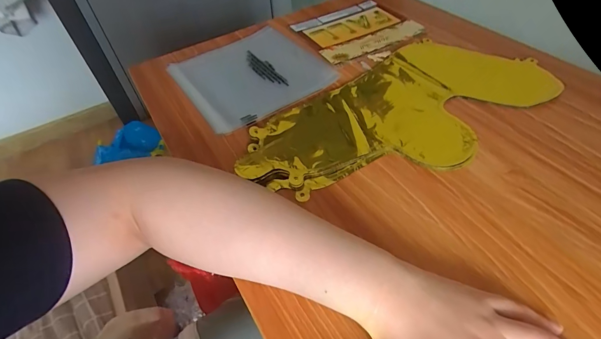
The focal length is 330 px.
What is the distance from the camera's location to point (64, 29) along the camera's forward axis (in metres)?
1.316

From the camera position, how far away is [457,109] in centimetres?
42.3

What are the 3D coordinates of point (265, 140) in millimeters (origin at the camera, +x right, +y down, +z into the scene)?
(-42, -35, 392)

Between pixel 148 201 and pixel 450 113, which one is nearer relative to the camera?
pixel 148 201

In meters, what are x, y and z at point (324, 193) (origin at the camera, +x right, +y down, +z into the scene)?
(0.026, 0.026, 0.354)

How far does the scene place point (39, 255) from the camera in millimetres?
241

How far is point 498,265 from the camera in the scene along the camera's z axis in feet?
0.937

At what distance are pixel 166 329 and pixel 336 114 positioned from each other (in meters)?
0.479

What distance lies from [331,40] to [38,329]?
0.727 metres

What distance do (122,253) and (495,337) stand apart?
0.968 ft

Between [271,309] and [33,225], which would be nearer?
[33,225]

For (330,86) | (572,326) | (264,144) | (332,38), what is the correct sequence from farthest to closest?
(332,38), (330,86), (264,144), (572,326)

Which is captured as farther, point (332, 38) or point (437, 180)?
point (332, 38)

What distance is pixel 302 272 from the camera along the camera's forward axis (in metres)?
0.243

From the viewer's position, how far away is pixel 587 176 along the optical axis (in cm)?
34.0

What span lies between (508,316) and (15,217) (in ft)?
1.181

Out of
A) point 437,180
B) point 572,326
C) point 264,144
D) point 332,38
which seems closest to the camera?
point 572,326

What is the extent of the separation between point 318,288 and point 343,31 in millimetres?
469

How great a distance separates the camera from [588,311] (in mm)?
257

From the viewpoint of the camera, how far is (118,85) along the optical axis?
5.025ft

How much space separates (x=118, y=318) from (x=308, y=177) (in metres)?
0.457

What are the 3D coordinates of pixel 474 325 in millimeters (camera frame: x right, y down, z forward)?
(121, 108, 227)

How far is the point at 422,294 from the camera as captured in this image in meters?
0.234
